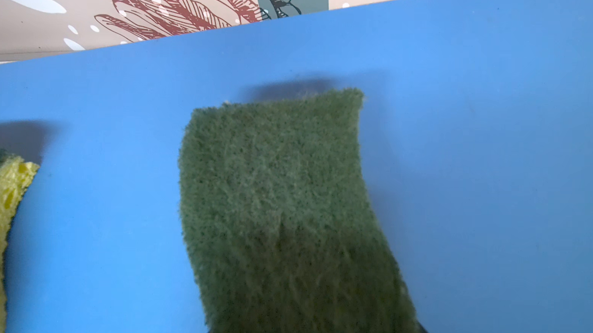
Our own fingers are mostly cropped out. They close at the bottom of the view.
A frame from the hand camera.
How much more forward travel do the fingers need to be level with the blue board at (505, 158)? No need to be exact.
5 cm.
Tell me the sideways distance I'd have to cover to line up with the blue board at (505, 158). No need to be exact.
9 cm to the right.
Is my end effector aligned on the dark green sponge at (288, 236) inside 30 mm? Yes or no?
No.
